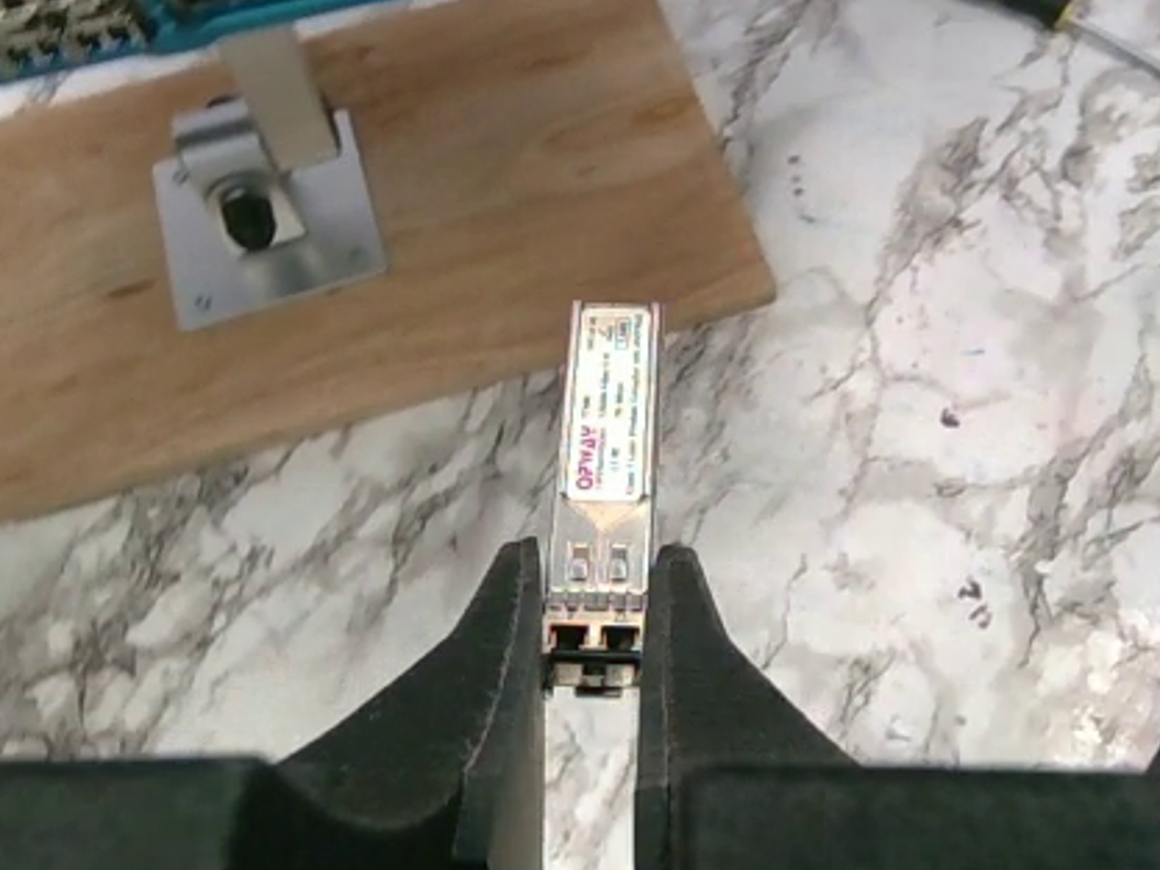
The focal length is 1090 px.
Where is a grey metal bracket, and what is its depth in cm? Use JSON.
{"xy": [262, 195], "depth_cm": 48.0}
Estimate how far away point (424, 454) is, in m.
0.491
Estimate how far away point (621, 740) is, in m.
0.083
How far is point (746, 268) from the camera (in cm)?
51.0
